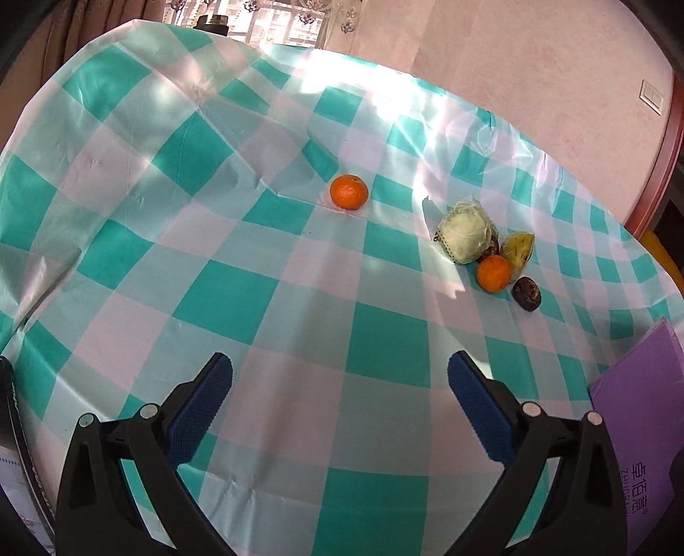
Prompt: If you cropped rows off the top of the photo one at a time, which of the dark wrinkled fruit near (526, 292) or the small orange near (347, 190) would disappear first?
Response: The small orange

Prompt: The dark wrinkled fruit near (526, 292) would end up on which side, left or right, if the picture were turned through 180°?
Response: Left

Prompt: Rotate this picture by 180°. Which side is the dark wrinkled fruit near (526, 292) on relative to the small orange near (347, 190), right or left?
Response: Left

